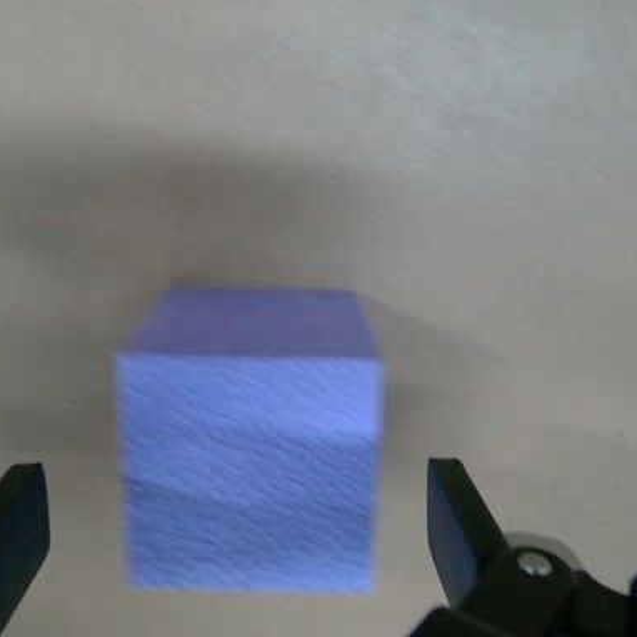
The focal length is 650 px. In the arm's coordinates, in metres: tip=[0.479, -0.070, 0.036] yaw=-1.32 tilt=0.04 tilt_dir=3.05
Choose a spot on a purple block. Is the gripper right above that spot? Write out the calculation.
Purple block: pixel (252, 437)
Spot straight below the gripper: (238, 474)
Error right in the picture ≈ 0.004 m
Error up in the picture ≈ 0.017 m
Picture right, in the arm's axes = (cos(yaw), sin(yaw)) = (cos(-1.32), sin(-1.32)) = (0.248, -0.969)
Picture up, in the arm's axes = (-sin(yaw), cos(yaw)) = (0.969, 0.248)
Move = error right × picture right + error up × picture up = 0.004 × (0.248, -0.969) + 0.017 × (0.969, 0.248) = (0.017, 0.000) m
New position = tip + move = (0.479, -0.070) + (0.017, 0.000) = (0.496, -0.070) m
Length of the move = √(0.017² + 0.000²) = 0.017 m
Lined up (within 0.02 m)? 0.017 < 0.02, so yes
